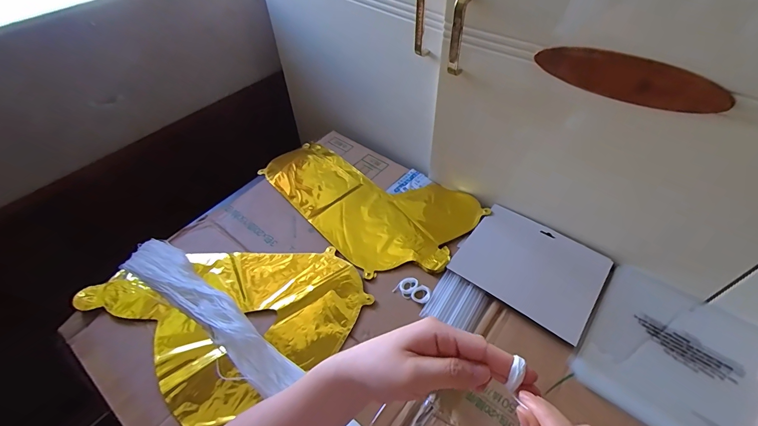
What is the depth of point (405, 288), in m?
0.526
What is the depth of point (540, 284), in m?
0.539
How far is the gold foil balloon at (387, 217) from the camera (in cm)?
66.1
